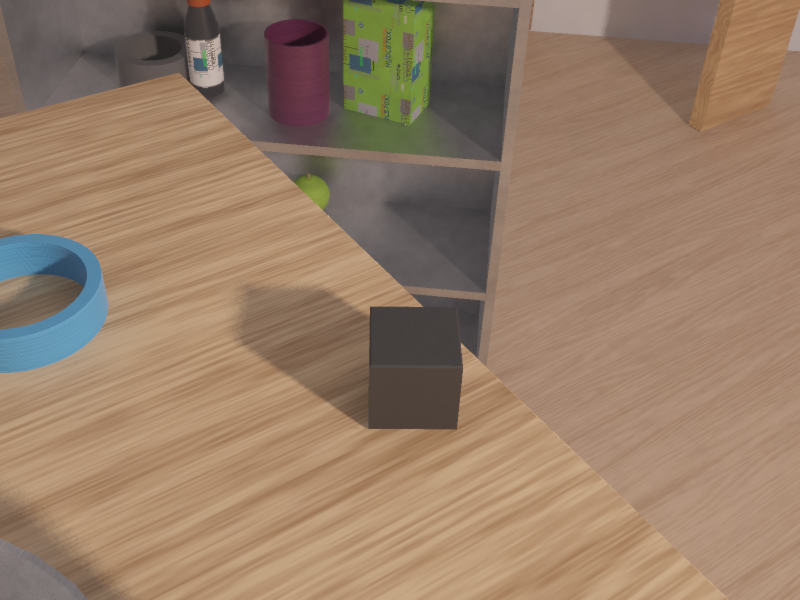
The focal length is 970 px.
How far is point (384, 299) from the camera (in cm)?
57.0
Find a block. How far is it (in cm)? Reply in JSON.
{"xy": [414, 368], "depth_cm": 46.4}
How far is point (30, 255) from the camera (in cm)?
56.8
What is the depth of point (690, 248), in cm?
183.3
